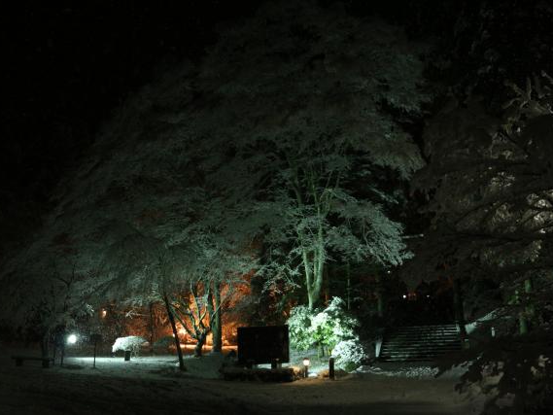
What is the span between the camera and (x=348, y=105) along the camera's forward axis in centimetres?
1679

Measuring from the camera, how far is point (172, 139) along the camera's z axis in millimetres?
18771

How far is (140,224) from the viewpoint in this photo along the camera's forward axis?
19.8 meters

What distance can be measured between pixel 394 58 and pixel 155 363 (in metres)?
14.4

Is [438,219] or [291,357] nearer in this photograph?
[438,219]

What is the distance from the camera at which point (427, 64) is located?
17389mm

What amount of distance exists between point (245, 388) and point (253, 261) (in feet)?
22.1

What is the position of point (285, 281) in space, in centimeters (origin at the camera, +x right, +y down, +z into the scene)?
(38, 323, 2347)

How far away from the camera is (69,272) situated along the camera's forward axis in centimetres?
1852

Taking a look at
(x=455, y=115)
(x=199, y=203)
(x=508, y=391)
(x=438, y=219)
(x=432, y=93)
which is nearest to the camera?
(x=508, y=391)

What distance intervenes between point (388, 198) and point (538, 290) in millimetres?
15000

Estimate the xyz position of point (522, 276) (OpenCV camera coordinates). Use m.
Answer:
(2.76, 0.77, 6.00)

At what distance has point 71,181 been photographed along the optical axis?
18759mm

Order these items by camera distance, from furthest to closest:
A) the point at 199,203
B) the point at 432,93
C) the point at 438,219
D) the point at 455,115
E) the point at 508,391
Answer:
the point at 199,203 > the point at 432,93 > the point at 438,219 > the point at 455,115 > the point at 508,391

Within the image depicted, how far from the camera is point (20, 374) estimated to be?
12890 mm

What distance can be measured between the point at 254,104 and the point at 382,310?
12.9 m

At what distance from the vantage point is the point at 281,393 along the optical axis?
46.3ft

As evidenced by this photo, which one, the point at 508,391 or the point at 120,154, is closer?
the point at 508,391

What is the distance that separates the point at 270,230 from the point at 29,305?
8603 mm

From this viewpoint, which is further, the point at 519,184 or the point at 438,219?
the point at 438,219

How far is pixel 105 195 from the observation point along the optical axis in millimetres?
18873

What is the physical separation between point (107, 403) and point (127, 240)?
844cm

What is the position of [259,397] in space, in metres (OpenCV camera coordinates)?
(-0.41, 4.68, 13.26)
